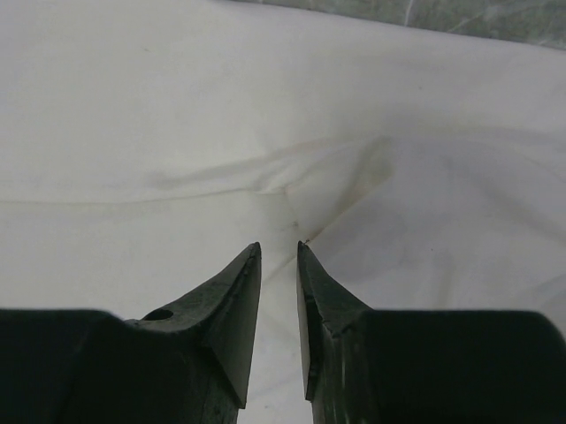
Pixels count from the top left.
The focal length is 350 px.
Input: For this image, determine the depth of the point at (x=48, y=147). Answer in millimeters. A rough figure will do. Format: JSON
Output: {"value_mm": 171}
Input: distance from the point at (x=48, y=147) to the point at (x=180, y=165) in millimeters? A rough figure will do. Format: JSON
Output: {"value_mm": 64}
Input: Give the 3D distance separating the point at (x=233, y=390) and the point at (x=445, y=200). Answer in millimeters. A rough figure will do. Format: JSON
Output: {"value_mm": 159}
